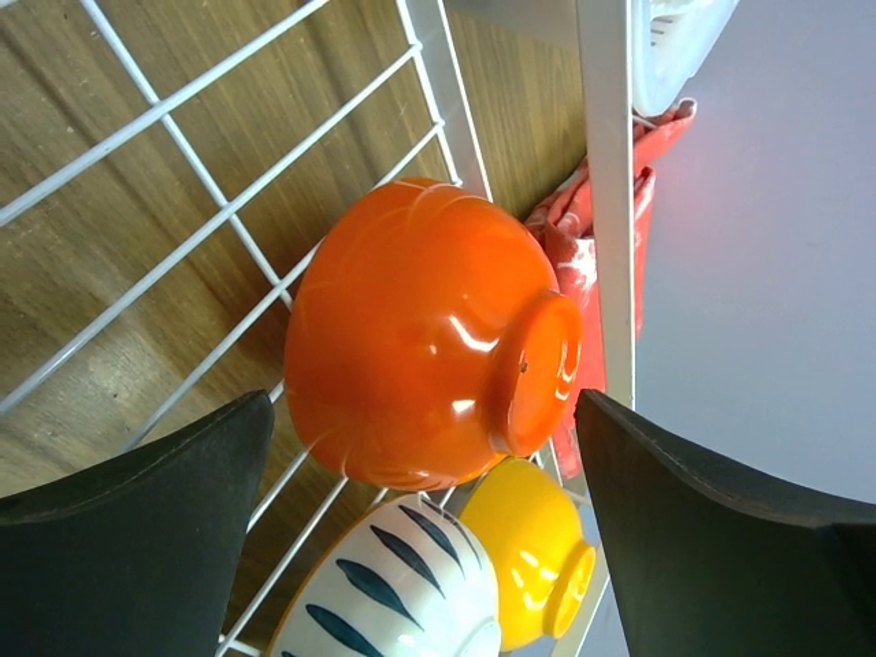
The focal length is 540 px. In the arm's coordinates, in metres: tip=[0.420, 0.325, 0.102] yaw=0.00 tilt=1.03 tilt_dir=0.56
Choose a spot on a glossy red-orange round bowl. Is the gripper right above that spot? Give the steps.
Glossy red-orange round bowl: at (433, 338)
Spot straight below the gripper: (419, 402)
Error right in the picture ≈ 0.003 m
Error up in the picture ≈ 0.019 m
Picture right, in the arm's axes = (cos(yaw), sin(yaw)) = (cos(0.00), sin(0.00)) = (1.000, 0.000)
Picture up, in the arm's axes = (-sin(yaw), cos(yaw)) = (0.000, 1.000)
Move = error right × picture right + error up × picture up = 0.003 × (1.000, 0.000) + 0.019 × (0.000, 1.000) = (0.003, 0.019) m
Goal = tip + move = (0.420, 0.325) + (0.003, 0.019) = (0.423, 0.344) m
Distance to move = √(0.003² + 0.019²) = 0.019 m
Lined up (within 0.02 m)? 0.019 < 0.02, so yes
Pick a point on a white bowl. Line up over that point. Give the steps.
White bowl: at (405, 587)
Spot straight below the gripper: (419, 402)
Error right in the picture ≈ 0.001 m
Error up in the picture ≈ -0.077 m
Picture right, in the arm's axes = (cos(yaw), sin(yaw)) = (cos(0.00), sin(0.00)) = (1.000, 0.000)
Picture up, in the arm's axes = (-sin(yaw), cos(yaw)) = (0.000, 1.000)
Move = error right × picture right + error up × picture up = 0.001 × (1.000, 0.000) + (-0.077) × (0.000, 1.000) = (0.001, -0.077) m
Goal = tip + move = (0.420, 0.325) + (0.001, -0.077) = (0.421, 0.248) m
Distance to move = √(0.001² + (-0.077)²) = 0.077 m
Lined up before the move (within 0.02 m)? 0.077 ≥ 0.02, so no
